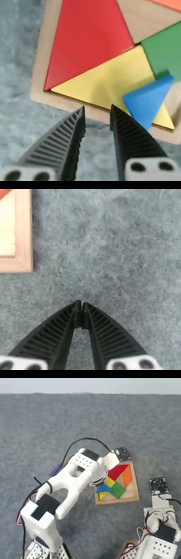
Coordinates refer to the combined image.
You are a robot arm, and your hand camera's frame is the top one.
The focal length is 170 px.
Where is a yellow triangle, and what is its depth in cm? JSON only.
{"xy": [111, 81], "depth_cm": 12.0}
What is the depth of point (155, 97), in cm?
11.4
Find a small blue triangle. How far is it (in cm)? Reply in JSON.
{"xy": [147, 99], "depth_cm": 11.5}
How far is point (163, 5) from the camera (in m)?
0.102
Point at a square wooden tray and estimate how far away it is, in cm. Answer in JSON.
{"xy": [39, 68], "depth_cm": 11.8}
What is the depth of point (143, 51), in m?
0.113
